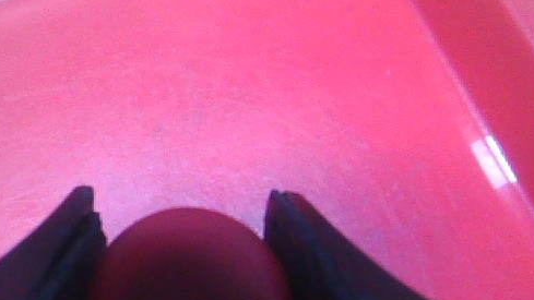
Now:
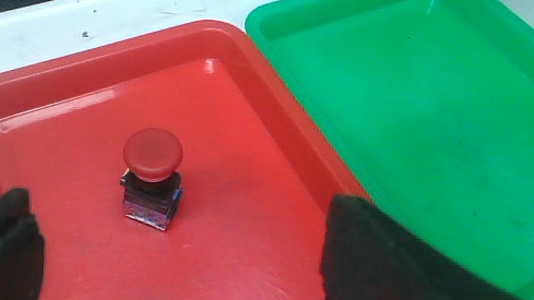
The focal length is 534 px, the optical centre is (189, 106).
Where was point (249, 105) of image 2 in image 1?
[423, 21]
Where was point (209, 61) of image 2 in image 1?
out of view
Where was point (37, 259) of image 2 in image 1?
on the gripper
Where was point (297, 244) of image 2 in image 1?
out of view
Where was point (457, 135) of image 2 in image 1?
out of view
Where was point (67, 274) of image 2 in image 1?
out of view
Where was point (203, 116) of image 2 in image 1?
[314, 46]
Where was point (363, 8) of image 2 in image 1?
out of view
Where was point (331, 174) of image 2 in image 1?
out of view
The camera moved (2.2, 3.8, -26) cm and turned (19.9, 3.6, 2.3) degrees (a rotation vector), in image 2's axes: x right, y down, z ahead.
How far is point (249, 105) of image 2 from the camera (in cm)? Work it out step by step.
In image 1: (423, 21)
Lens distortion: small
With the camera's turn undone = (423, 21) rotated by (-19.9, -3.6, -2.3) degrees = (385, 200)
Shift in x = 385 - 249 = 136 px
Pixels from centre = 385 - 189 = 196 px
Depth = (focal length × move right - pixels from centre × move ahead) / shift = (534 × 2.2 - 196 × (-26)) / 136 = (1174.8 - (-5096)) / 136 = 6270.8 / 136 = 46.1 cm
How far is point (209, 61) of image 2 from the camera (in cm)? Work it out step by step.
In image 1: out of view, so can't triangulate
Estimated depth ≈ 49.8 cm
